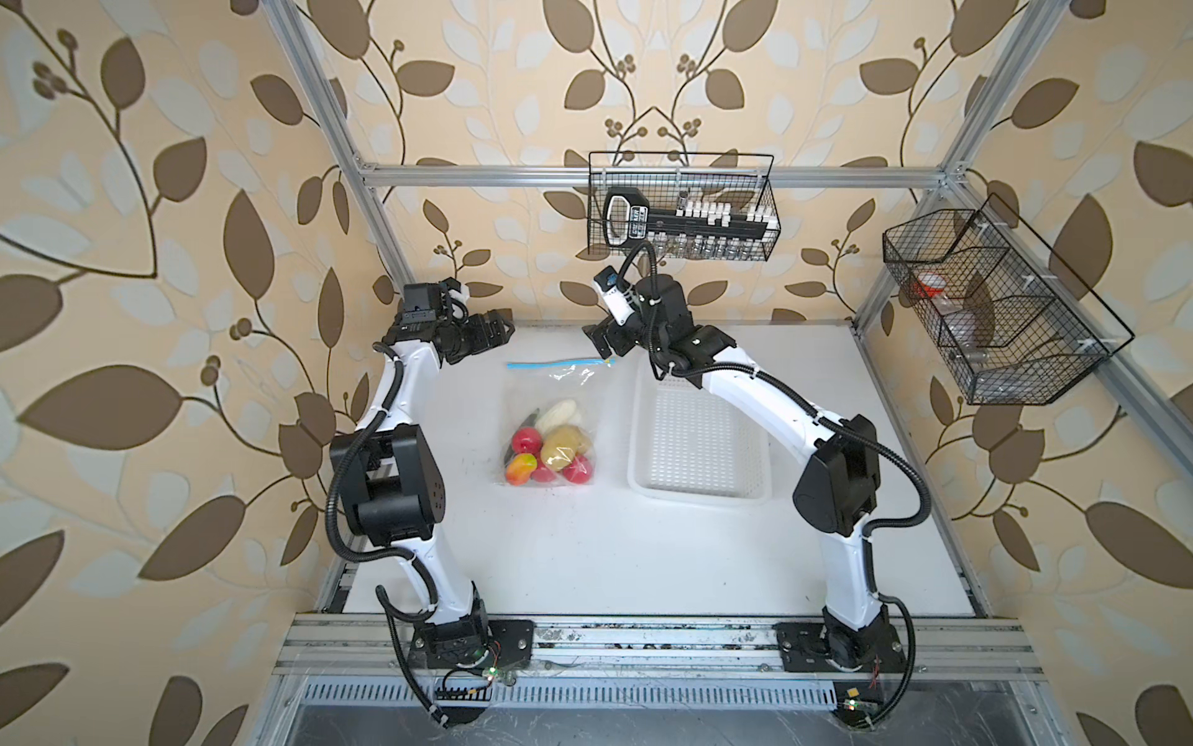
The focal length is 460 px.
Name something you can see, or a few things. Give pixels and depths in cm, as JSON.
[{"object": "red capped bottle in basket", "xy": [927, 284], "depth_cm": 82.3}, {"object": "black white tool in basket", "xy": [629, 219], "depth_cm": 84.9}]
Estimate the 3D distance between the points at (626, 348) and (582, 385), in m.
0.317
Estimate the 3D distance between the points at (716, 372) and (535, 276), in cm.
67.0
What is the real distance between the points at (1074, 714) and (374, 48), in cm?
153.0
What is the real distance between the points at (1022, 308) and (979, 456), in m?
0.304
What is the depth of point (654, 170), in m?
0.924
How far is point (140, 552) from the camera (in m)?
0.531
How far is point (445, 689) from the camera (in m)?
0.736
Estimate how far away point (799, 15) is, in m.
0.745
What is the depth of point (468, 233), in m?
1.059
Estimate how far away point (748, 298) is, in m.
1.202
